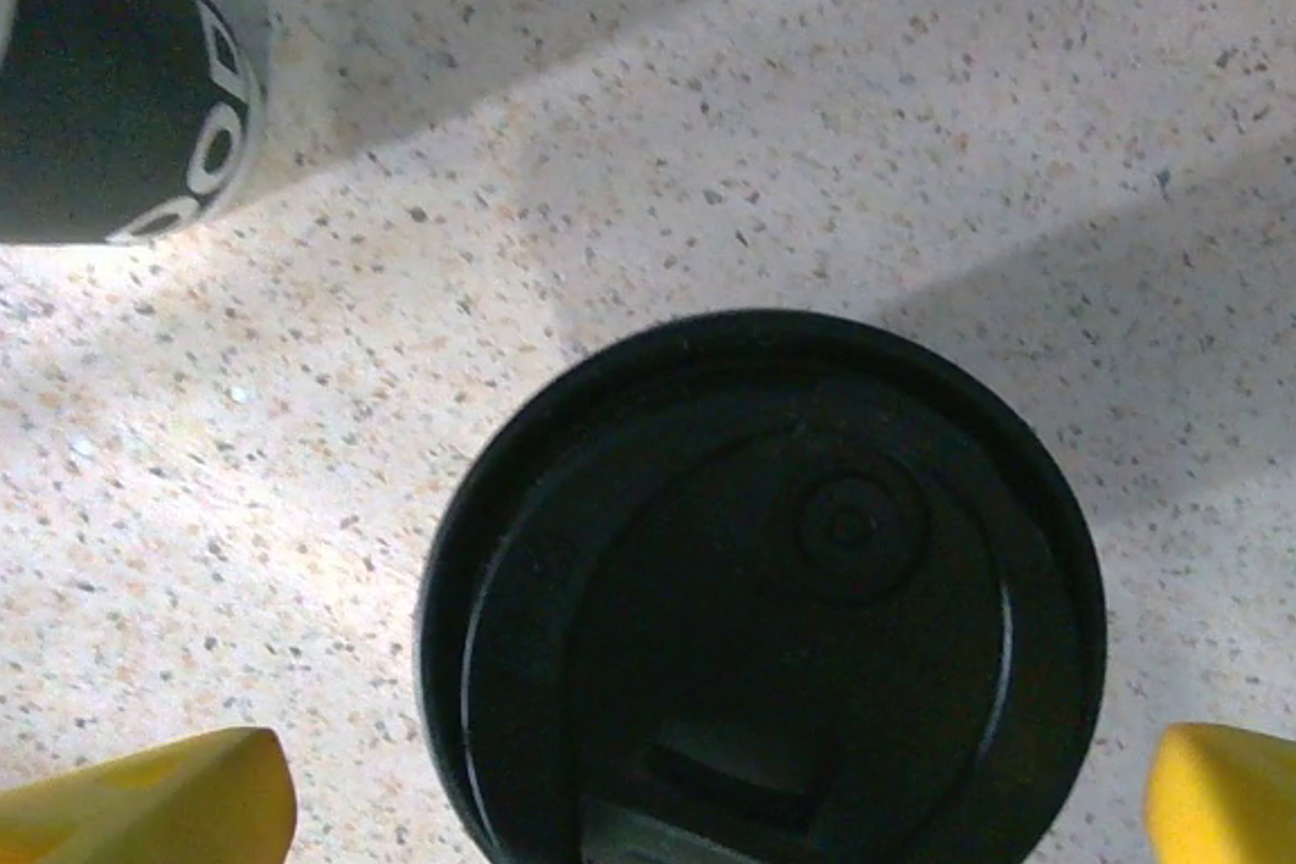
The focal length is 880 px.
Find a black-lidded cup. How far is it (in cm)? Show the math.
Pixel: (761, 642)
Edges: (419, 643), (1105, 643)
Span in pixels = 1105 - 419 = 686 px
Physical span ≈ 8.9 cm
Depth = focal length × physical span / span in pixels = 880 × 8.9 / 686 = 11.4 cm
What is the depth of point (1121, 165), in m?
0.213
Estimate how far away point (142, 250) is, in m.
0.210
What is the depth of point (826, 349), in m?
0.109
